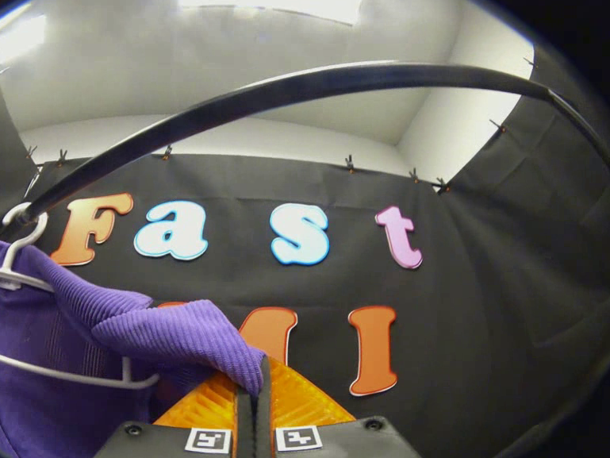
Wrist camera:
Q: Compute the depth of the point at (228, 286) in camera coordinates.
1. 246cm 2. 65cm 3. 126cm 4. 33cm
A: 2
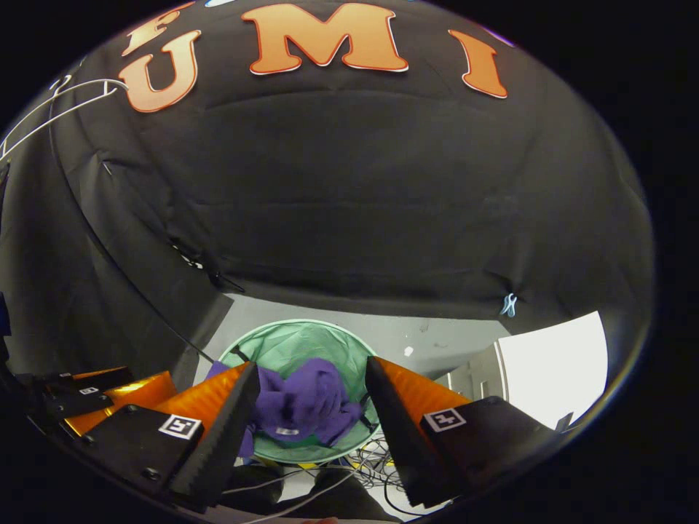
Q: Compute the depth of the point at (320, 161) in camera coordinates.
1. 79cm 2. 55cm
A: 2
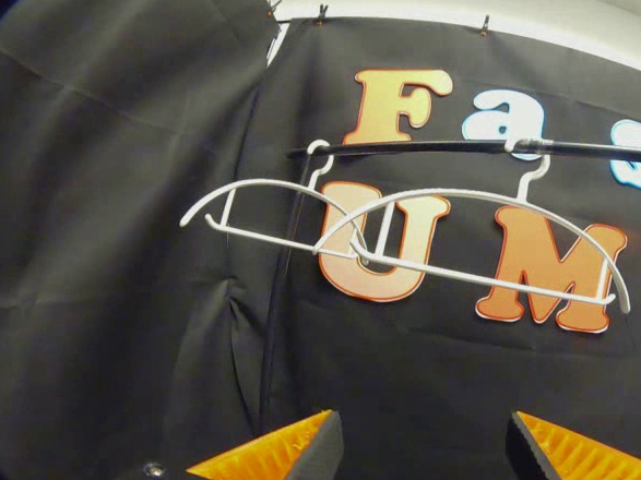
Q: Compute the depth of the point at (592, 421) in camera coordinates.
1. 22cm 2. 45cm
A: 2
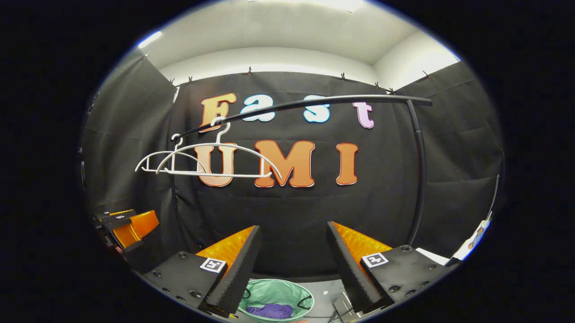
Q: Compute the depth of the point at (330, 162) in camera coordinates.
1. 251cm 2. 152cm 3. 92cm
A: 3
